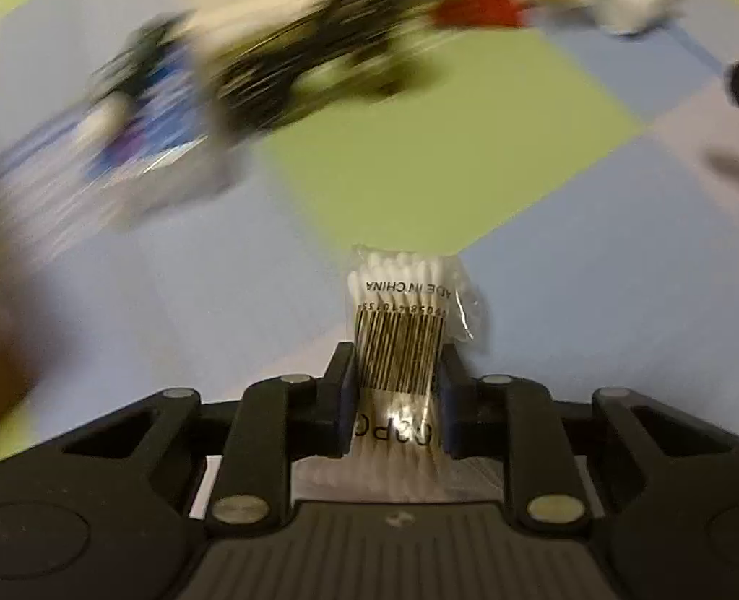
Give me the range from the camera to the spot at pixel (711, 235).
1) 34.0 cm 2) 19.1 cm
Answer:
2) 19.1 cm
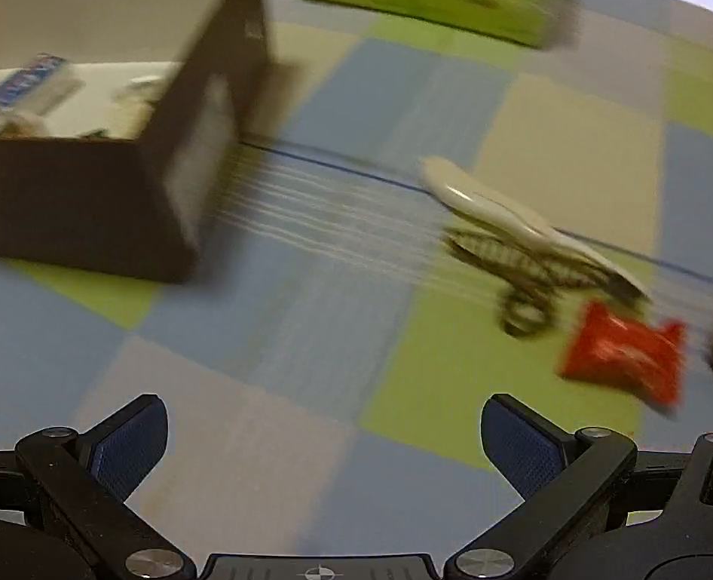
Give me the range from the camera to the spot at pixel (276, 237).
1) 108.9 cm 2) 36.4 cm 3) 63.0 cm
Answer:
2) 36.4 cm
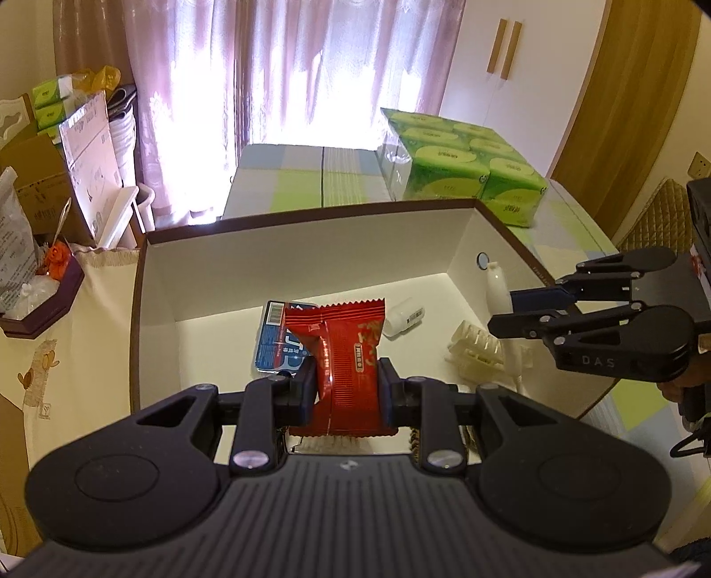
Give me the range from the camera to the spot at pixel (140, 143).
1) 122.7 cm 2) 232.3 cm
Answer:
1) 122.7 cm
